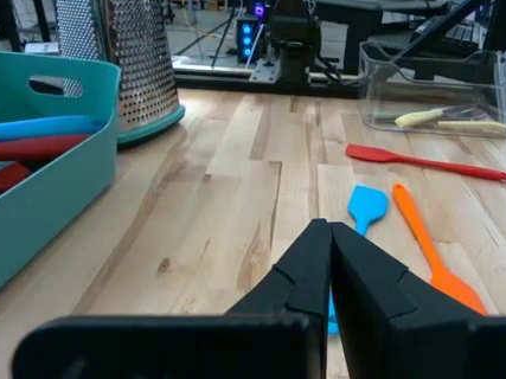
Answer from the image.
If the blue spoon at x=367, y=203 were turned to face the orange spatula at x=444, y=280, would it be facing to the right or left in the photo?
right
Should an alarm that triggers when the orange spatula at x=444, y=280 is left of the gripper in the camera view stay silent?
yes
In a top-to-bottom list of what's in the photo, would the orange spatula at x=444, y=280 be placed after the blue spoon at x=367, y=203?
yes
